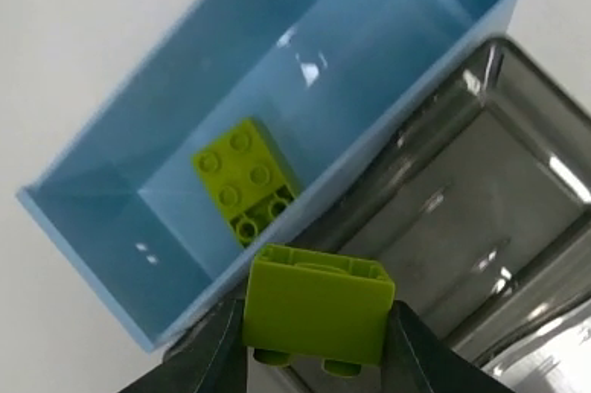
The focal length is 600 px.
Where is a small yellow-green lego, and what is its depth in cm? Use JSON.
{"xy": [245, 175], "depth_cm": 24.5}
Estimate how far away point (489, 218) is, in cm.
24.7
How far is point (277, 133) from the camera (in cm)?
26.2
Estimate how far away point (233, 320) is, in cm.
12.6
